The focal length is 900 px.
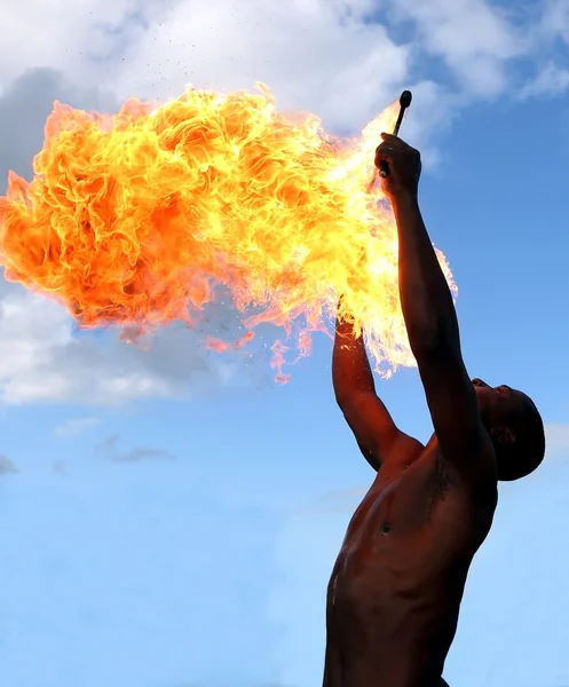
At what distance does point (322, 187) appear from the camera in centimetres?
595

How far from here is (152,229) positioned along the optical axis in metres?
6.18

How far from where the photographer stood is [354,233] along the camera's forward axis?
573 cm

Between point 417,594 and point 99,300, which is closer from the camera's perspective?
point 417,594

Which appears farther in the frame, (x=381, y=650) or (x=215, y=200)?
(x=215, y=200)

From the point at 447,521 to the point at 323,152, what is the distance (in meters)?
2.83

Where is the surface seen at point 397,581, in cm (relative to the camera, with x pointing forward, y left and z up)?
(443, -56, -117)

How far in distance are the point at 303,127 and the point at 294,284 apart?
3.81 ft

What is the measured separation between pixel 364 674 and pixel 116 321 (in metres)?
3.06

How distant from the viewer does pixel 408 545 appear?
14.8 ft

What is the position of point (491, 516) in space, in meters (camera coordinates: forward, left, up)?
(4.65, -1.07, -0.89)

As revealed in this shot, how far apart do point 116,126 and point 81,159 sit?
0.36 metres

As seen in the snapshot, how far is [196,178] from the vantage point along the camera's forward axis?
6164 millimetres

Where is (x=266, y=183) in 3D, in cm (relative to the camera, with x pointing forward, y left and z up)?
(606, 12, 107)

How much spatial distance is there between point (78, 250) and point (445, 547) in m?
3.23

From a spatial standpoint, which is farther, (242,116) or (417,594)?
(242,116)

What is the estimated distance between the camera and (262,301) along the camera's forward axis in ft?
20.3

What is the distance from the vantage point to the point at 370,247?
570cm

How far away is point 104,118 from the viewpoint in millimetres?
6531

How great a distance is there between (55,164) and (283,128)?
1614mm

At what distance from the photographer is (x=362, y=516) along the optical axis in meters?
4.92
